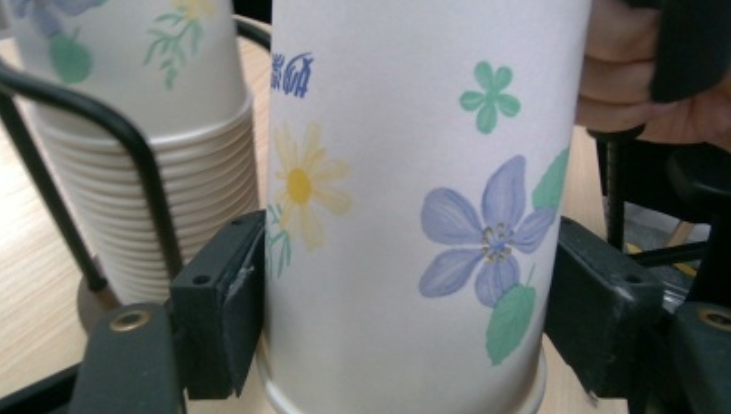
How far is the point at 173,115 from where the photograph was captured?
11.9 centimetres

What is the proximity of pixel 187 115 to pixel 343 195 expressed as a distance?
0.09 m

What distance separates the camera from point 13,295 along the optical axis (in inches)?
7.50

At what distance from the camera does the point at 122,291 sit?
0.559 ft

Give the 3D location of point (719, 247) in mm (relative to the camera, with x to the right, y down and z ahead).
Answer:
(308, 36, 345)

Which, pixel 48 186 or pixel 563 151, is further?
pixel 48 186

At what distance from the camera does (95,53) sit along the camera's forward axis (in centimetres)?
10.3

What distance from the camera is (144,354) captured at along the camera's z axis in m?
0.05

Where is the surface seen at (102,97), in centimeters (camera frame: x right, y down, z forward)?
(-7.4, -3.1, 10.9)

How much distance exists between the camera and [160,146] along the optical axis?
121 millimetres

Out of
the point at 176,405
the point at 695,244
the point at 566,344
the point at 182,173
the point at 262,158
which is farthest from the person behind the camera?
the point at 695,244

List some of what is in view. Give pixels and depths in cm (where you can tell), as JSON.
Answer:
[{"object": "black wire holder", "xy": [29, 93]}, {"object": "cup", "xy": [410, 218], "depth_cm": 5.3}]

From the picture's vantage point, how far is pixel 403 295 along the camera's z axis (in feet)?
0.18

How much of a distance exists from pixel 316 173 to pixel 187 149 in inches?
3.47

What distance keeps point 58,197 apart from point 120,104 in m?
0.07

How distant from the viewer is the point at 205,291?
6.2 centimetres

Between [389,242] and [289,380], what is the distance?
0.03 m
